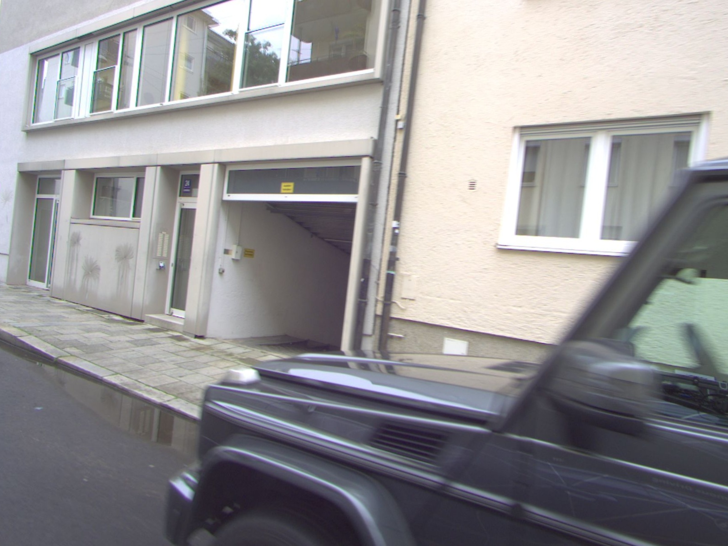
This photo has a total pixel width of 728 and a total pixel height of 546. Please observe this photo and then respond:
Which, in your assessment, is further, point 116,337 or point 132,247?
point 132,247

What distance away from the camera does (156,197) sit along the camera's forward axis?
859cm

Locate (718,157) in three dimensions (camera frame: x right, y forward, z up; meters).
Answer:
(0.80, 0.99, 0.25)

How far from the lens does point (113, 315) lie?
8.90 m

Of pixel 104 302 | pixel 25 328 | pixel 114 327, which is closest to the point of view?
pixel 25 328

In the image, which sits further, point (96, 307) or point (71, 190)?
point (71, 190)

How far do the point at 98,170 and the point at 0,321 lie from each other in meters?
3.98

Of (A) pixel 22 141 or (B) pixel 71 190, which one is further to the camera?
(A) pixel 22 141

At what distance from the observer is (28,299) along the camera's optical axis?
32.9 feet

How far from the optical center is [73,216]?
10330 mm

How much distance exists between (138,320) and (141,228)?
169 centimetres

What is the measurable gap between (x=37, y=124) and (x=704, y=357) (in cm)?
1453

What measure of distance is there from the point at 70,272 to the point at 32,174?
3.74m

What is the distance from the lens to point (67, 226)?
34.0ft

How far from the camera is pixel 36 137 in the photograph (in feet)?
38.7

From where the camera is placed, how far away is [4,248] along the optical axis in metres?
12.5

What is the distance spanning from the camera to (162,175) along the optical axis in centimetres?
859

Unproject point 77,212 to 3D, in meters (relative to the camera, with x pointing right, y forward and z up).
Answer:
(-6.43, 10.39, 1.30)

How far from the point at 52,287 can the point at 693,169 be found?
40.8 ft

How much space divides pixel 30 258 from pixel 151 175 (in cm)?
615

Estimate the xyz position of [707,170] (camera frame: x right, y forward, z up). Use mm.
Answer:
(786, 1003, 226)

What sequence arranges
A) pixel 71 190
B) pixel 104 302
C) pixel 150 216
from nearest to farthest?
pixel 150 216, pixel 104 302, pixel 71 190

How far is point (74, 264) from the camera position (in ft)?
33.1
